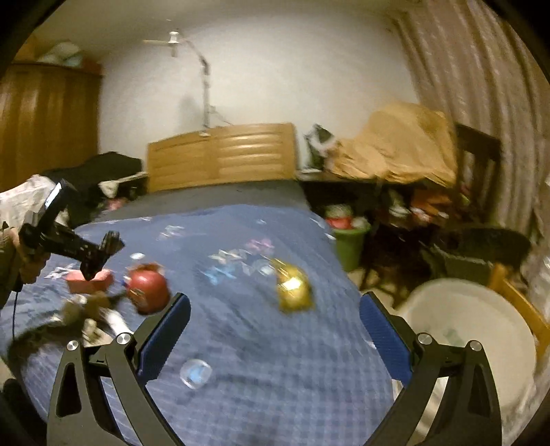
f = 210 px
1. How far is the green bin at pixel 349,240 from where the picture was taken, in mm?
1228
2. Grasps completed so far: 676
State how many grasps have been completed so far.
676 grasps
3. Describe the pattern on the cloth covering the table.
Scattered pale, flower-like shapes
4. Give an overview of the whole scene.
A two-fingered gripper reaches over a cloth-covered table with several small objects on it, and another black gripper comes in from the left. Behind the table are a wooden headboard, a pale wall and a cluttered area with a yellowish cloth draped over something. A large white round container stands on the right.
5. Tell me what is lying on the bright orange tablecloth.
The tablecloth is blue rather than orange, and it has a shiny gold item, a round red object and some other small things on it.
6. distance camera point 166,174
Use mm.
1846
